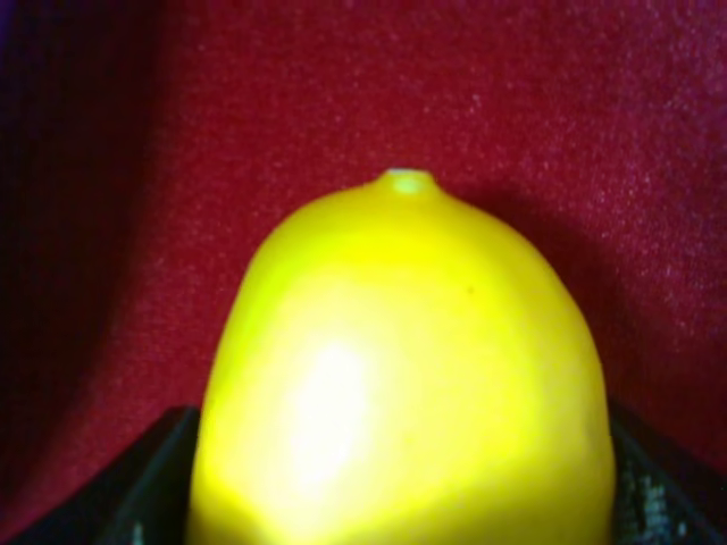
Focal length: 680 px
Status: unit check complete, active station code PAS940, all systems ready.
what depth is pixel <128, 164> at
(in inches) No need to be exact. -> roughly 5 inches
What is the depth value of pixel <22, 320>, in inches? No need to be exact. -> roughly 5 inches
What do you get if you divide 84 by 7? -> 12
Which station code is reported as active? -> PAS940
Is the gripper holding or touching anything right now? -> Apparently a yellow, lemon-like object
Which has more distance from the camera: the mango near <398, 376> or pixel <99, 250>? -> pixel <99, 250>
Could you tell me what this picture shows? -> A close-up of a shiny yellow, lemon-like object with a small nub at its tip, against a dark red surface, with dark gripper parts at the lower edges.
Find the distance between pixel <709, 424> and the camera. (in inches) No need to be exact. -> roughly 6 inches
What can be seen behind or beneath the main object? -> A dark red, fabric-like surface lies behind the yellow object.
